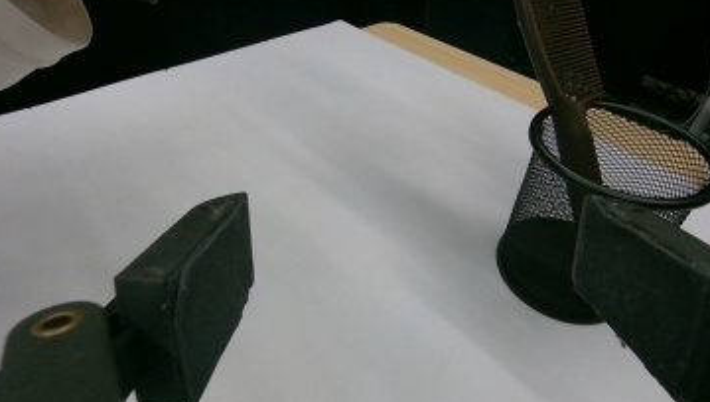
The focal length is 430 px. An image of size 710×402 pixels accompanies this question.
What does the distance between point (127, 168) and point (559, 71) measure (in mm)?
314

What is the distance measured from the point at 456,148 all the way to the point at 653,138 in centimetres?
16.2

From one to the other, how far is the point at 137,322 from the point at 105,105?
41.5cm

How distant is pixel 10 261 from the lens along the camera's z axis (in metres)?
0.28

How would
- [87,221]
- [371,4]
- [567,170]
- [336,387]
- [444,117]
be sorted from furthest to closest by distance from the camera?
1. [371,4]
2. [444,117]
3. [87,221]
4. [336,387]
5. [567,170]

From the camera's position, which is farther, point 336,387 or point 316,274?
point 316,274

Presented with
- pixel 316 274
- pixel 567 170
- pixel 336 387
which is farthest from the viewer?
pixel 316 274

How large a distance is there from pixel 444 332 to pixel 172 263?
19.9 cm

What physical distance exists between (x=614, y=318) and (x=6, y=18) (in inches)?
8.84

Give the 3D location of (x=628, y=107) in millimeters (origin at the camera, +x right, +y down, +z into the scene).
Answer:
(154, -53, 231)

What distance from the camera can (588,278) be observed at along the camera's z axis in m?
0.09

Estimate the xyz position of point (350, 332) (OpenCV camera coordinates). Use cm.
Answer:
(-0.2, 7.3, 23.9)

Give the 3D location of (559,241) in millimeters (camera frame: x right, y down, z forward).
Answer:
(105, 21, 215)

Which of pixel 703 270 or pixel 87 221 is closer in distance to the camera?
pixel 703 270

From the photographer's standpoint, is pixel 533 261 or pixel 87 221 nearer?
pixel 533 261

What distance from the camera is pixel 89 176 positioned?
33.6 cm

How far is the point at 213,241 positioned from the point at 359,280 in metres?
0.19

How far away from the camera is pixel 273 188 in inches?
12.93

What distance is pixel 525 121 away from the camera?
40.3 centimetres

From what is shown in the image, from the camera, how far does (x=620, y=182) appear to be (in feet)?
0.79

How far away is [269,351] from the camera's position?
0.23m

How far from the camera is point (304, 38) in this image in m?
0.53

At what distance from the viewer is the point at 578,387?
0.705ft
